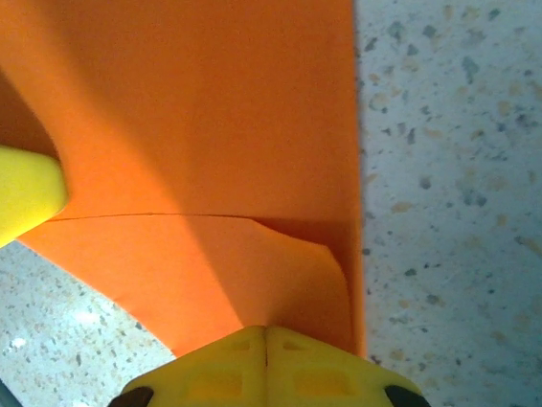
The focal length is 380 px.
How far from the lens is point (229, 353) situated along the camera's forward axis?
0.07 metres

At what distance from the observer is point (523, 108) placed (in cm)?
6.3

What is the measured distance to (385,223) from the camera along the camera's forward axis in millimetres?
78

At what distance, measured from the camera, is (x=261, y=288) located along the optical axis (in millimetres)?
91

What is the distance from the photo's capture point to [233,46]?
8.5 centimetres

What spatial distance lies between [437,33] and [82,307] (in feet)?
0.48

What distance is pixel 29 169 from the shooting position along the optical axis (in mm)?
92

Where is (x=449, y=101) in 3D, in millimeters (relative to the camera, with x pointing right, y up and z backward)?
(32, 18, -68)

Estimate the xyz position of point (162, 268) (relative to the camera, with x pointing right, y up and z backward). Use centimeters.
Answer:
(-3.2, -1.9, -10.8)

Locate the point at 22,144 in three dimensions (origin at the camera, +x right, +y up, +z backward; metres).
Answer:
(-0.076, 0.018, -0.112)

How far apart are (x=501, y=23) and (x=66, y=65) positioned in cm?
10.5

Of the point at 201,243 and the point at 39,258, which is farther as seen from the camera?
the point at 39,258

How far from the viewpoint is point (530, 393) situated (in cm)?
6.8

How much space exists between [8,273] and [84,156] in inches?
4.33

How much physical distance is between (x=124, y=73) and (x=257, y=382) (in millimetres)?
83

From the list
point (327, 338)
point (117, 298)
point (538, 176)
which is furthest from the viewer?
point (117, 298)

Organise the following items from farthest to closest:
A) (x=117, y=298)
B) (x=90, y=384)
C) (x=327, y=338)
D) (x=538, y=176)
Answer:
(x=90, y=384) → (x=117, y=298) → (x=327, y=338) → (x=538, y=176)

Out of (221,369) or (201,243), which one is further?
(201,243)

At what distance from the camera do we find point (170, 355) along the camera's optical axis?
0.395 ft

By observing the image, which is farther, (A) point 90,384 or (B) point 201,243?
(A) point 90,384

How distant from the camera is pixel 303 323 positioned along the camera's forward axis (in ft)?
0.28

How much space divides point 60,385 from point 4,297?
5.5 centimetres

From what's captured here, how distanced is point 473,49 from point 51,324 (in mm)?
181
